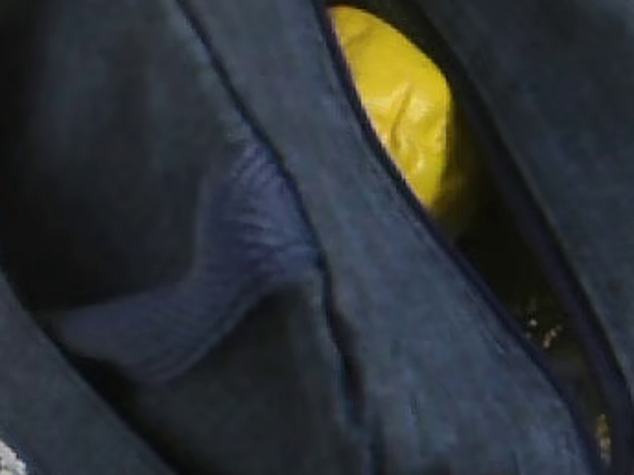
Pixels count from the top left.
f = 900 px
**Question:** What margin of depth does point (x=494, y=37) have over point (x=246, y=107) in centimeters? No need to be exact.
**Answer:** 9 centimetres.

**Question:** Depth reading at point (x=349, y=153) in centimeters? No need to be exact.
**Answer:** 14 centimetres.

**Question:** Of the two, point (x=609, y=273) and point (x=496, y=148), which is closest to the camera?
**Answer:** Point (x=609, y=273).

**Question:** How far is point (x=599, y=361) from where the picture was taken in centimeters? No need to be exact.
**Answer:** 17 centimetres.

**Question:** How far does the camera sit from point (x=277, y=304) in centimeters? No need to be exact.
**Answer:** 12 centimetres.

